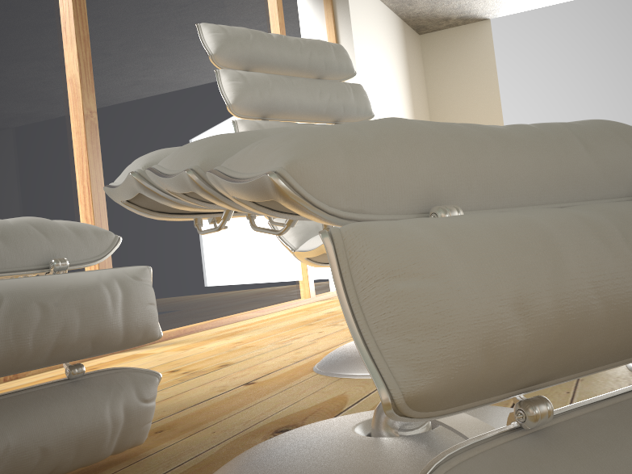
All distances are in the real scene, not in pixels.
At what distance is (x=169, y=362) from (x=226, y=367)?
1.17ft

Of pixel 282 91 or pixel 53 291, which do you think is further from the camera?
pixel 282 91

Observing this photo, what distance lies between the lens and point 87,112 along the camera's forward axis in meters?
2.83

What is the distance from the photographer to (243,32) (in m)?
2.03

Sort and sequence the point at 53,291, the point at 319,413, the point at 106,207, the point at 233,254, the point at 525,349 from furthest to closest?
1. the point at 233,254
2. the point at 106,207
3. the point at 319,413
4. the point at 53,291
5. the point at 525,349

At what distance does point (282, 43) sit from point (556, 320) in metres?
1.79

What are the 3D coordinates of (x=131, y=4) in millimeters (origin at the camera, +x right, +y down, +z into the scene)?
(-819, -1037, 3201)

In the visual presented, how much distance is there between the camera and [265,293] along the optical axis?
13.2 feet

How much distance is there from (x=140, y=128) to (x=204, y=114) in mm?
557

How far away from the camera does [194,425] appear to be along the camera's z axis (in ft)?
4.40

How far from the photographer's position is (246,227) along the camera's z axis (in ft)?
12.8

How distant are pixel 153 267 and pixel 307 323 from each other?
71 cm

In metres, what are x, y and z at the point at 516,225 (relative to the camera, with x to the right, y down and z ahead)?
(0.13, -0.01, 0.48)

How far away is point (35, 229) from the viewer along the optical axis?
3.62 ft

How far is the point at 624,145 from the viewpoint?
0.72 metres

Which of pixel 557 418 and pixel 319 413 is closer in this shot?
pixel 557 418

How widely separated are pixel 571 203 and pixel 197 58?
3224 mm

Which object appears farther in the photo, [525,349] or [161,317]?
[161,317]

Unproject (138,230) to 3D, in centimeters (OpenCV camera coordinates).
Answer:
(-75, -3, 307)

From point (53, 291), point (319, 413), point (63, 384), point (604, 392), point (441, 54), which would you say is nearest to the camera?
point (53, 291)

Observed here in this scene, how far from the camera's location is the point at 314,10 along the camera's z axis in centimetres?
518

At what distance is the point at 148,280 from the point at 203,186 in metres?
0.54

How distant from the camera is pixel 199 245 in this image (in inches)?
137
